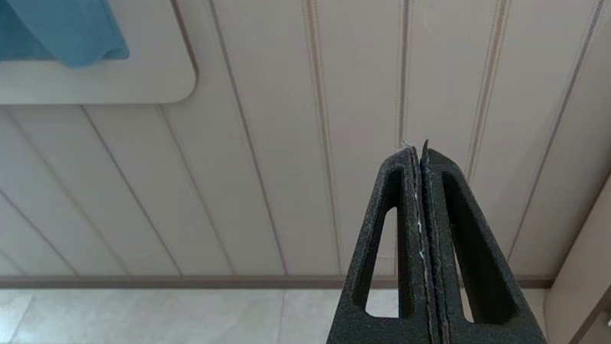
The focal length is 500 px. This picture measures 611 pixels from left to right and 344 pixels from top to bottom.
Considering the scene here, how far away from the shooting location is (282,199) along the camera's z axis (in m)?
0.948

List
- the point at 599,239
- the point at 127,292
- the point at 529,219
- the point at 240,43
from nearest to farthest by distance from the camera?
the point at 240,43 → the point at 599,239 → the point at 529,219 → the point at 127,292

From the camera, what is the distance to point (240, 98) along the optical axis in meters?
0.776

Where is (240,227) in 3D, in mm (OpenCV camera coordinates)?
(-126, 110, 1031)

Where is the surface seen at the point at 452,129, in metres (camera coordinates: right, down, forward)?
(0.231, -0.067, 0.775)

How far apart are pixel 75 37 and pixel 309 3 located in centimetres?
29.0

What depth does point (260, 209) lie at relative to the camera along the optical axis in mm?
979

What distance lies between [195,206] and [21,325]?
0.561m

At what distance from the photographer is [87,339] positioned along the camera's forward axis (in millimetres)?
1168

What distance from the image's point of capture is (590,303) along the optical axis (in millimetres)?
818

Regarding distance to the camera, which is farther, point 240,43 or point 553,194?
point 553,194

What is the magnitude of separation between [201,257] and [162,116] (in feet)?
1.356

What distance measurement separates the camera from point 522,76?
682mm

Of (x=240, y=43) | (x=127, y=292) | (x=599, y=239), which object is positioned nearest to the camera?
(x=240, y=43)

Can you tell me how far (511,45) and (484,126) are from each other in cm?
15.0

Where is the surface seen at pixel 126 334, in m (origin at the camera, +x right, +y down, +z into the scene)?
(-0.386, 0.355, 1.158)

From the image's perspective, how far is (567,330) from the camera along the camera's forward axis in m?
0.927

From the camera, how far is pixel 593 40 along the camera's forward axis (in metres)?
0.625

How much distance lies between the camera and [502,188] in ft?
2.833

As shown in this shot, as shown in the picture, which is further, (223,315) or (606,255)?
(223,315)

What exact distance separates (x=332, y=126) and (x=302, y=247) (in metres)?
0.357

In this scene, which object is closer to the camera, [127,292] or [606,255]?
[606,255]

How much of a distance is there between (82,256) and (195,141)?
491mm
